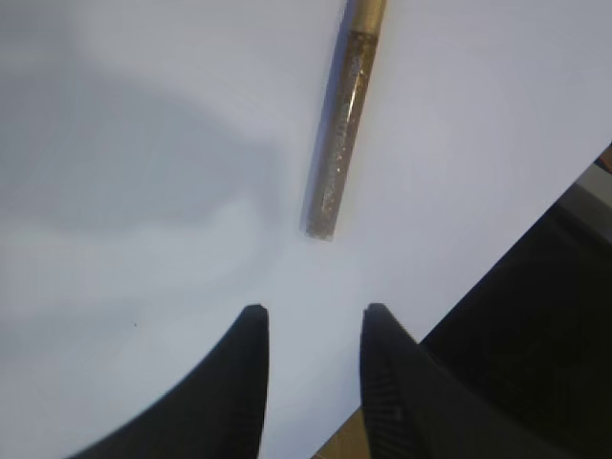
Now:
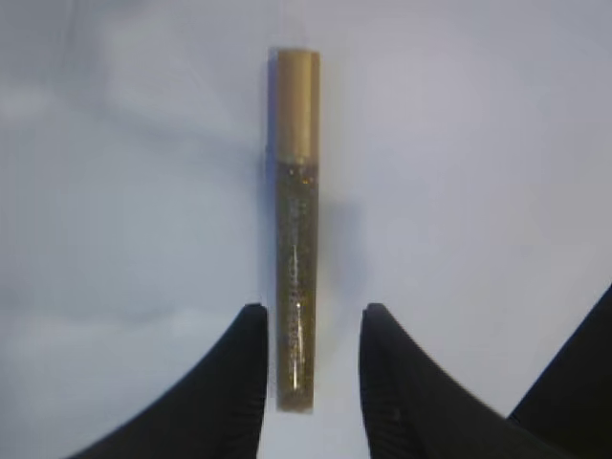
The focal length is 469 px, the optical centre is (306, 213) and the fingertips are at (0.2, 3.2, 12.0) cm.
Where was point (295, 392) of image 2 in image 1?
[323, 215]
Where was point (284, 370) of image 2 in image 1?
[319, 198]
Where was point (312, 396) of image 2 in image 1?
[334, 227]
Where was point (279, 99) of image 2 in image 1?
out of view
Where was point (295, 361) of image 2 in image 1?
[328, 193]
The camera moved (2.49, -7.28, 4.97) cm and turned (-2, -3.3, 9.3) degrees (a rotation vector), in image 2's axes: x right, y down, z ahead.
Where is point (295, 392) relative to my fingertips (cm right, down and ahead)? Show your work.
In image 1: (323, 215)
Lens distortion: small
Without the rotation = (323, 215) rotated by (2, 3.3, -9.3) degrees = (349, 194)
Shift in y = 194 - 392 = -198 px
Pixels from centre = 194 - 213 = -19 px
Depth = (focal length * move down - pixels from centre * move ahead) / shift = (469 * (-7.28) - (-19) * 4.97) / (-198) = (-3414.32 - (-94.43)) / (-198) = -3319.89 / (-198) = 16.8 cm
Right of the camera = (x - centre x) * depth / focal length = (295 - 306) * 16.8 / 469 = -0.4 cm
Down from the camera = (y - centre y) * depth / focal length = (392 - 213) * 16.8 / 469 = 6.4 cm
From the fingertips = (right, down, depth) - fingertips = (-0.4, 6.4, 16.8) - (0.2, 3.2, 12.0) = (-0.6, 3.2, 4.8) cm
Would the fingertips close on that exact spot? no
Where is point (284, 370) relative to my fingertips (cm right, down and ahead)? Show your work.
In image 1: (319, 198)
Lens distortion: small
Without the rotation = (319, 198) rotated by (2, 3.3, -9.3) degrees = (342, 177)
Shift in y = 177 - 370 = -193 px
Pixels from centre = 177 - 213 = -36 px
Depth = (focal length * move down - pixels from centre * move ahead) / shift = (469 * (-7.28) - (-36) * 4.97) / (-193) = (-3414.32 - (-178.92)) / (-193) = -3235.4 / (-193) = 16.8 cm
Right of the camera = (x - centre x) * depth / focal length = (284 - 306) * 16.8 / 469 = -0.8 cm
Down from the camera = (y - centre y) * depth / focal length = (370 - 213) * 16.8 / 469 = 5.6 cm
From the fingertips = (right, down, depth) - fingertips = (-0.8, 5.6, 16.8) - (0.2, 3.2, 12.0) = (-1.0, 2.4, 4.8) cm
Would the fingertips close on that exact spot? no
